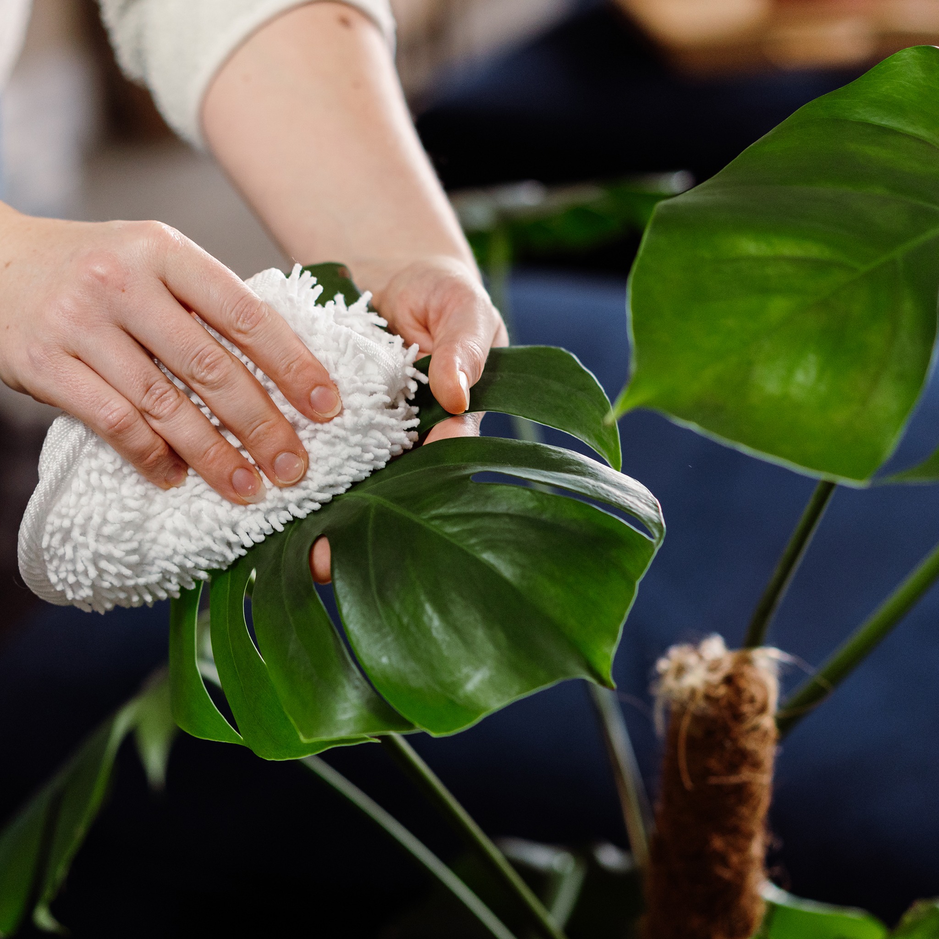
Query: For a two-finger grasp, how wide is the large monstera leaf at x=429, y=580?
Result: 179 millimeters.
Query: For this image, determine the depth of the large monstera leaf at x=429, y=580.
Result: 484 millimeters.
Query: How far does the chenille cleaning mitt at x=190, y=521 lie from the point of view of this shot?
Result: 547 millimeters.
